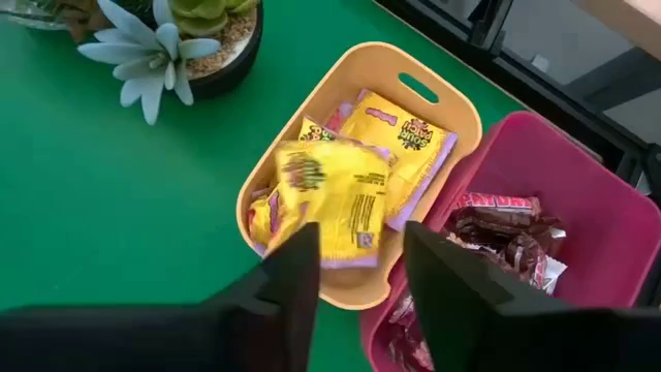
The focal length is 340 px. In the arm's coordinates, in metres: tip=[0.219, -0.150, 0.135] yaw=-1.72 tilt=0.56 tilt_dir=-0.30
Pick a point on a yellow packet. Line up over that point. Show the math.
Yellow packet: at (331, 202)
Where the gripper would land: (331, 246)
Error right in the image ~ -0.001 m
Error up in the image ~ 0.026 m
Image right, in the arm's axes = (cos(yaw), sin(yaw)) = (cos(-1.72), sin(-1.72)) = (-0.149, -0.989)
Image up, in the arm's axes = (-sin(yaw), cos(yaw)) = (0.989, -0.149)
Move = error right * image right + error up * image up = -0.001 * (-0.149, -0.989) + 0.026 * (0.989, -0.149) = (0.026, -0.003) m
Goal = tip + move = (0.219, -0.150) + (0.026, -0.003) = (0.245, -0.153) m
Distance to move = sqrt(0.026**2 + (-0.003)**2) = 0.026 m
Lined up before the move (within 0.02 m)? 0.026 >= 0.02, so no
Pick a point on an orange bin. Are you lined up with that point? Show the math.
Orange bin: at (453, 93)
Where the gripper would land: (331, 246)
Error right in the image ~ 0.080 m
Error up in the image ~ 0.100 m
Image right, in the arm's axes = (cos(yaw), sin(yaw)) = (cos(-1.72), sin(-1.72)) = (-0.149, -0.989)
Image up, in the arm's axes = (-sin(yaw), cos(yaw)) = (0.989, -0.149)
Move = error right * image right + error up * image up = 0.080 * (-0.149, -0.989) + 0.100 * (0.989, -0.149) = (0.087, -0.094) m
Goal = tip + move = (0.219, -0.150) + (0.087, -0.094) = (0.306, -0.244) m
Distance to move = sqrt(0.087**2 + (-0.094)**2) = 0.128 m
Lined up (within 0.02 m)? 0.128 >= 0.02, so no
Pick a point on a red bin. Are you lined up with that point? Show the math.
Red bin: at (609, 207)
Where the gripper would land: (331, 246)
Error right in the image ~ 0.201 m
Error up in the image ~ 0.029 m
Image right, in the arm's axes = (cos(yaw), sin(yaw)) = (cos(-1.72), sin(-1.72)) = (-0.149, -0.989)
Image up, in the arm's axes = (-sin(yaw), cos(yaw)) = (0.989, -0.149)
Move = error right * image right + error up * image up = 0.201 * (-0.149, -0.989) + 0.029 * (0.989, -0.149) = (-0.001, -0.203) m
Goal = tip + move = (0.219, -0.150) + (-0.001, -0.203) = (0.218, -0.353) m
Distance to move = sqrt((-0.001)**2 + (-0.203)**2) = 0.203 m
Lined up (within 0.02 m)? 0.203 >= 0.02, so no
